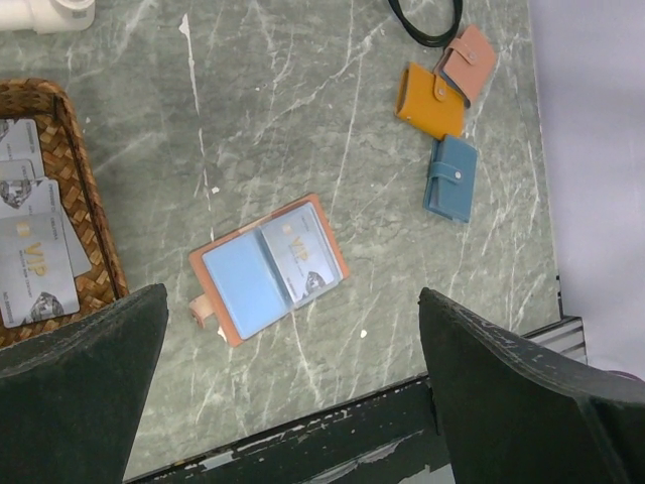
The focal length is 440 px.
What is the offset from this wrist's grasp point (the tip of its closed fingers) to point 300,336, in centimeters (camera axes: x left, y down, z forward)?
(1.4, 8.6, 33.3)

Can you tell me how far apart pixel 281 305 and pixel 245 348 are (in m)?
0.058

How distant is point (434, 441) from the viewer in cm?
57.8

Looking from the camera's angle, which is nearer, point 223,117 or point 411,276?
point 223,117

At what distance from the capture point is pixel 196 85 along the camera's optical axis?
43.0cm

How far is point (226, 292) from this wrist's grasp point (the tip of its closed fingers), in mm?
291

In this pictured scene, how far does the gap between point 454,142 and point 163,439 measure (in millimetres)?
495

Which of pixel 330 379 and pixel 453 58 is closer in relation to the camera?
pixel 330 379

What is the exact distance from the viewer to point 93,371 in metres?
0.097

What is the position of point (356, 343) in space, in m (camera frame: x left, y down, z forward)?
(-0.040, 0.121, 0.522)

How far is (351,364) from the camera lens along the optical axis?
517 mm

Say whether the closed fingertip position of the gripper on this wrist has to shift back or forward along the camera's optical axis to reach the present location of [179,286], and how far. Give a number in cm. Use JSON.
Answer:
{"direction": "forward", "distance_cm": 26.4}

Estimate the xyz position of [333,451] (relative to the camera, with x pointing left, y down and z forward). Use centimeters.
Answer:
(-1.2, 24.0, 49.7)

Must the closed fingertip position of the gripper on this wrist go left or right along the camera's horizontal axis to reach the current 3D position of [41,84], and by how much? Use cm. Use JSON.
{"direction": "left", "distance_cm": 18.4}

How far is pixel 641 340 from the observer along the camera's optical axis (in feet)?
2.355

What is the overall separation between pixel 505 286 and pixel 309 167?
38.3 cm

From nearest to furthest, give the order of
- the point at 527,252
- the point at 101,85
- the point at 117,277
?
the point at 117,277
the point at 101,85
the point at 527,252

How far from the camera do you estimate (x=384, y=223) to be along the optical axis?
1.815 ft

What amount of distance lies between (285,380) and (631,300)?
60.6 cm

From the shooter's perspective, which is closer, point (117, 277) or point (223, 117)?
point (117, 277)

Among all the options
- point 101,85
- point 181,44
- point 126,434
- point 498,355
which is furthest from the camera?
point 181,44

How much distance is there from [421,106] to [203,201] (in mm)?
316

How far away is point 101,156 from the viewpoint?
1.246 ft

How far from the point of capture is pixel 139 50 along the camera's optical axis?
0.402m

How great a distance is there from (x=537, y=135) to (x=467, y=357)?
0.751 m

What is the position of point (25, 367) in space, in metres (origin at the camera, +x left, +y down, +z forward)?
(0.054, 0.023, 0.077)

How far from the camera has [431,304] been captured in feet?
0.439
